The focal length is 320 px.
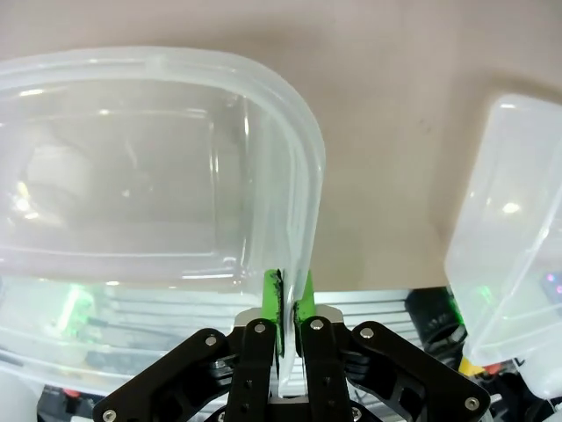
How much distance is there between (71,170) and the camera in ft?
0.629

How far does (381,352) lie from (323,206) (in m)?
0.141

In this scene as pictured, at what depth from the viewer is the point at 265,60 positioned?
167 millimetres

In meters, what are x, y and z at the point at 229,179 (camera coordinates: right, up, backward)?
(-0.034, 0.025, -0.208)

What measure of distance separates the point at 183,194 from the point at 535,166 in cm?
29.5

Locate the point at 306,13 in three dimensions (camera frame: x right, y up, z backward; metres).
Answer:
(0.014, 0.114, -0.153)

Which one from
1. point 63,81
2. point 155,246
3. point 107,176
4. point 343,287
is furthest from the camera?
point 343,287

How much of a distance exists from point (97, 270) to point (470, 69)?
0.330m

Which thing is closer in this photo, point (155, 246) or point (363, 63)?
point (363, 63)

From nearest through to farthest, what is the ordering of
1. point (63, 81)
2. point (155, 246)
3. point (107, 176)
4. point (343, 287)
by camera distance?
1. point (63, 81)
2. point (107, 176)
3. point (155, 246)
4. point (343, 287)

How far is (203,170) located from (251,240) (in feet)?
0.207

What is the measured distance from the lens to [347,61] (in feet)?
0.558

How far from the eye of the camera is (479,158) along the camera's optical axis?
0.211 m

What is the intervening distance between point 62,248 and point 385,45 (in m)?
0.289

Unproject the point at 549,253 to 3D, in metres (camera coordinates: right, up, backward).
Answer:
(0.319, -0.043, -0.281)

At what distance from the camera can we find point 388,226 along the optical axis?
0.781 ft

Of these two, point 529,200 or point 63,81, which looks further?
point 529,200

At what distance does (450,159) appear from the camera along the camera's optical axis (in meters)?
0.210

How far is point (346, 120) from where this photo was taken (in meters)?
0.190

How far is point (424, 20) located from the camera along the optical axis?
15.5 centimetres

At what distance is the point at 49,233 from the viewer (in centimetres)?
21.8

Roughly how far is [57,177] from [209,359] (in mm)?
188
